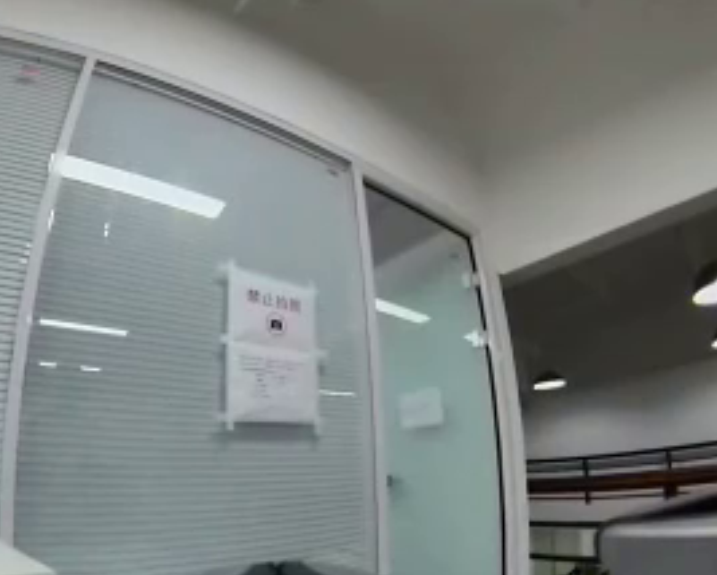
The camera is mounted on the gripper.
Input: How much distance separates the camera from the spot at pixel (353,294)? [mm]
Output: 1469mm
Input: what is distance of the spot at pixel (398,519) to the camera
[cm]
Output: 151.0cm
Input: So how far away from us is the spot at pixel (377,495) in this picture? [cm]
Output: 121.4cm
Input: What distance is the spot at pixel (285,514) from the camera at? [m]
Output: 0.982m
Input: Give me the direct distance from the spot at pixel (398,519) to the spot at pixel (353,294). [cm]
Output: 94.5cm
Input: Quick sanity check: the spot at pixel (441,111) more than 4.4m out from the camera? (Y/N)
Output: N
